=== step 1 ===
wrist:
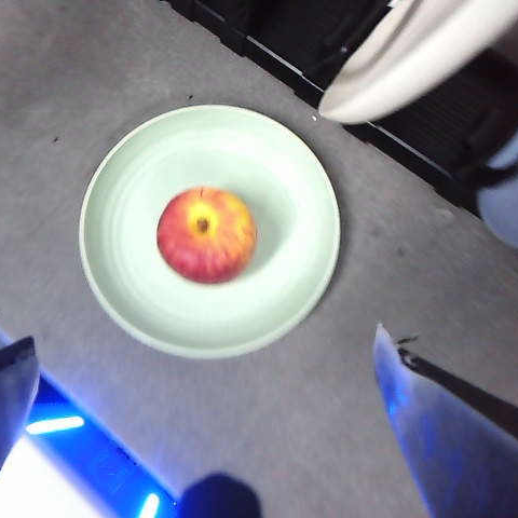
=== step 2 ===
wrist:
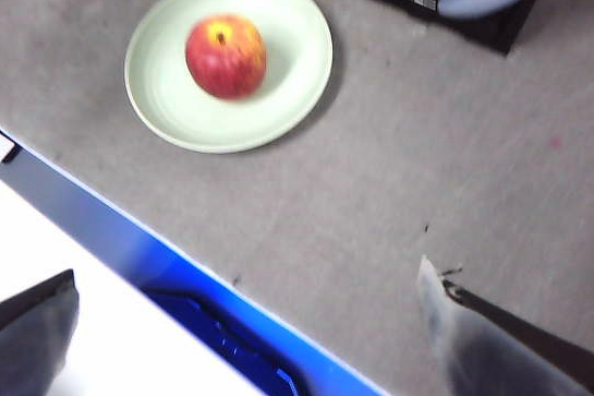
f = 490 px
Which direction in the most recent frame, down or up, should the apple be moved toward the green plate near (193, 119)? Down.
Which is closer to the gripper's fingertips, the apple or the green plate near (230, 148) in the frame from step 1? The apple.
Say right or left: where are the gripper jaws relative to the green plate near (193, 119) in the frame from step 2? Right.
